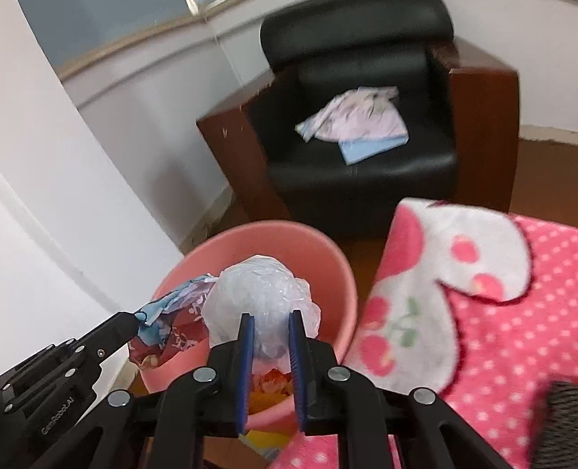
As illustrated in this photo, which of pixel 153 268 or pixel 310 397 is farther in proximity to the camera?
pixel 153 268

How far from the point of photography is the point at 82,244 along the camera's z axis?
2.042 ft

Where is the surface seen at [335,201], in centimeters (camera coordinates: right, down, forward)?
(13.0, -9.3, 77.6)

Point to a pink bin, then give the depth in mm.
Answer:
[327,261], 260 mm

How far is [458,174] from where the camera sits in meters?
0.617

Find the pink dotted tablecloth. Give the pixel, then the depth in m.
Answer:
(496,336), 0.167 m

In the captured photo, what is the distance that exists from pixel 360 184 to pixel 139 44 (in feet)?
3.400

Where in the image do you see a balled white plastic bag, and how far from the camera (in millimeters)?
(259,300), 130 millimeters

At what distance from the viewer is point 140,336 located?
0.165m

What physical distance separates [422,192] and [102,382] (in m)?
1.167

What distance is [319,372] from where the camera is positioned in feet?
0.259

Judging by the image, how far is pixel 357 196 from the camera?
2.389 feet

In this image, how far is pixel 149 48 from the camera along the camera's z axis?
0.893 m

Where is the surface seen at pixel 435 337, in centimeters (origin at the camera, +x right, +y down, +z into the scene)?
(11.8, 8.0, 19.1)

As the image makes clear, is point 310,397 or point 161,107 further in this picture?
point 161,107

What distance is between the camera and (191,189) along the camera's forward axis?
48.72 inches

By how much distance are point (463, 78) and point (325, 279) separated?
0.546 meters

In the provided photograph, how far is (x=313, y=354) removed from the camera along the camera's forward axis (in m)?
0.089

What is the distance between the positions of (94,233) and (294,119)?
74.8 centimetres

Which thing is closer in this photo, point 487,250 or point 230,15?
point 487,250
